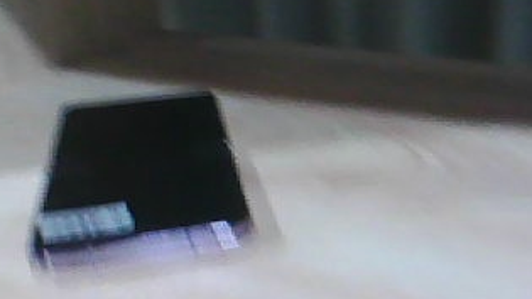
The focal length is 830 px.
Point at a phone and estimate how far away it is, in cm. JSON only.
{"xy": [151, 169], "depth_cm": 34.7}
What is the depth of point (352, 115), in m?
0.423
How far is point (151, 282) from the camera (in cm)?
28.2
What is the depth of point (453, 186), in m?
0.343
